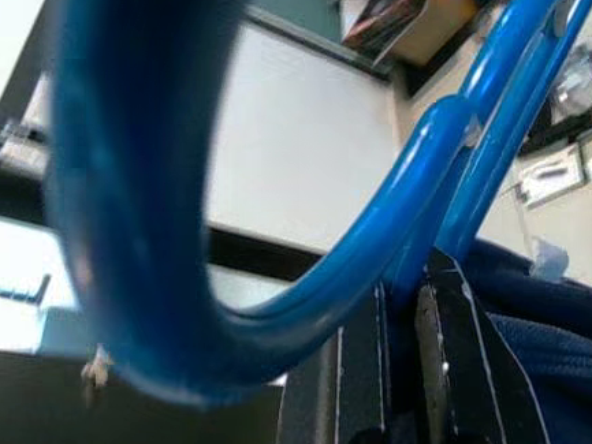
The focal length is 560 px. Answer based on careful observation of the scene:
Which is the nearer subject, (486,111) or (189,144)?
(189,144)

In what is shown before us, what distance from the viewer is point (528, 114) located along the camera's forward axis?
122 mm

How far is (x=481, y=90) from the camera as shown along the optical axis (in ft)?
0.274

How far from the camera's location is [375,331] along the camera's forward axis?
0.249 ft

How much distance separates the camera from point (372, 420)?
66 mm

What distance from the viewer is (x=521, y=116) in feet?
0.392

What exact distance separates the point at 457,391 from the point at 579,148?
111.6 centimetres

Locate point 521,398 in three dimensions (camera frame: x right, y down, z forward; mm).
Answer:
(28, 22, 67)

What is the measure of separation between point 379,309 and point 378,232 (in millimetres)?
16

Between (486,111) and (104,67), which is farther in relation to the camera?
(486,111)

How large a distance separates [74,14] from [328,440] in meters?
0.053

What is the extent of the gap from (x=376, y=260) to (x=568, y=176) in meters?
1.102

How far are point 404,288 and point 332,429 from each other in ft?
0.089

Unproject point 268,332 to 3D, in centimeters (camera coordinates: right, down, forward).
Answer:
(-0.3, 1.3, 6.5)

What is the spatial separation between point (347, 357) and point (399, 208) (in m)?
0.021

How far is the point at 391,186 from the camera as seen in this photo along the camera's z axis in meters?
0.074

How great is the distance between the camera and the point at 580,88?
1.072m

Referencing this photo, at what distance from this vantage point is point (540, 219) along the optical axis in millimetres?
1093

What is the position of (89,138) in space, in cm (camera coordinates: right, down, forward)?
(-2.0, -0.8, 5.6)

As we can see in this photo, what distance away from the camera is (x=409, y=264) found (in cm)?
8.6
